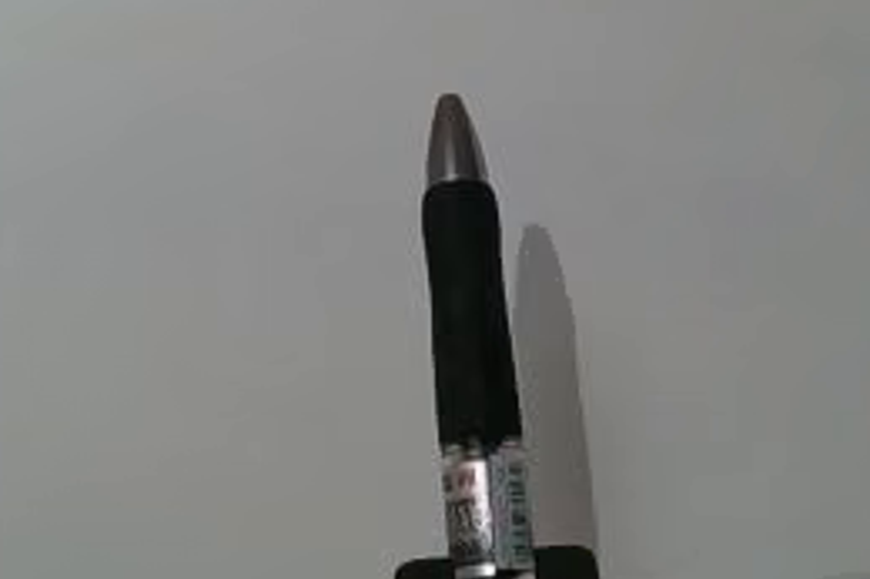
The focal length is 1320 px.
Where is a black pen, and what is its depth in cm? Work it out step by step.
Pixel: (473, 339)
Opposite edges: (441, 478), (525, 471)
Span in pixels = √((525 - 441)² + (478 - 471)²) = 84 px
Real span ≈ 1.1 cm
Depth = focal length · real span / span in pixels = 1320 · 1.1 / 84 = 17.3 cm
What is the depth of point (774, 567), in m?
0.217
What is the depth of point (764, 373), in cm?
23.2
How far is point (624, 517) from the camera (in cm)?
22.7
